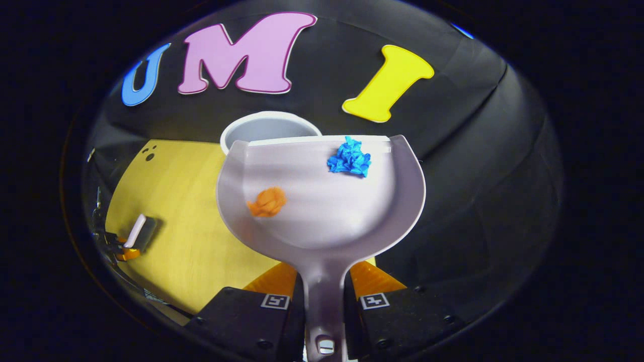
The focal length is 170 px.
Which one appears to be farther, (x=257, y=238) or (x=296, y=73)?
(x=296, y=73)

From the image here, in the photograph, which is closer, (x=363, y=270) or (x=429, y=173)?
(x=363, y=270)

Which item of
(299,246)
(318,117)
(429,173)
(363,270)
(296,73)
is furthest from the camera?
(429,173)

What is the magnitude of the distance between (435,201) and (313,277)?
59.9 centimetres

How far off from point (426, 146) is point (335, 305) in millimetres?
497

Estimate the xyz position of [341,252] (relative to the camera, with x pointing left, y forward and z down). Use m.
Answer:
(-0.017, 0.130, 0.068)

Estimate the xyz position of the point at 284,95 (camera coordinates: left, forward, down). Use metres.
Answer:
(0.080, 0.276, -0.208)

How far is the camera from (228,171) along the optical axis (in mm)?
154

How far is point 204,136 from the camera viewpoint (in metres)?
0.36

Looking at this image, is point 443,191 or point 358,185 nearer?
point 358,185

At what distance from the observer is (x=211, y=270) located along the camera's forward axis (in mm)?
220

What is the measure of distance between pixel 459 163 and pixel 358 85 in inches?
17.71

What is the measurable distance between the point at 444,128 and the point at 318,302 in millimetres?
503

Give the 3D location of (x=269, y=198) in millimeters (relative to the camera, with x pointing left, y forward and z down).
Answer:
(57, 164, 17)

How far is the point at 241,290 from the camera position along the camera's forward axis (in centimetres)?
6.5

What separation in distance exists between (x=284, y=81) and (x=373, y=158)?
24.0cm

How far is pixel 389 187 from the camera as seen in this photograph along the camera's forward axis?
0.17m

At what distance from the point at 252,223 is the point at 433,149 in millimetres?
524

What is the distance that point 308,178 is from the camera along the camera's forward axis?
17.4cm

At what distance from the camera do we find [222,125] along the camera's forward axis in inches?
13.19

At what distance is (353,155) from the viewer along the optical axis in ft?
0.56

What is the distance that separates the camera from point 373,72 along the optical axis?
223 mm

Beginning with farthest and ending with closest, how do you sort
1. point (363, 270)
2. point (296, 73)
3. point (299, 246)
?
point (296, 73) → point (299, 246) → point (363, 270)
